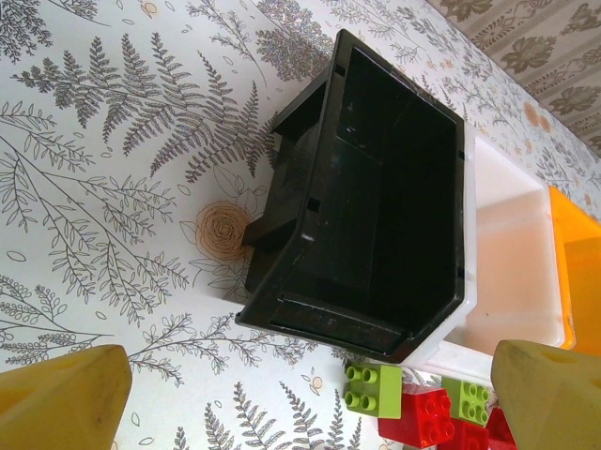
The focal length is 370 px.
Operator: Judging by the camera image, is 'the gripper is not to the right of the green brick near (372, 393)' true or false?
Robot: true
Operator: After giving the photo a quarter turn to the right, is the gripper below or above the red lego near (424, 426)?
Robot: above
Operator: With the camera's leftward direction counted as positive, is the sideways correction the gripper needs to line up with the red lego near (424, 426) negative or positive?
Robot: negative
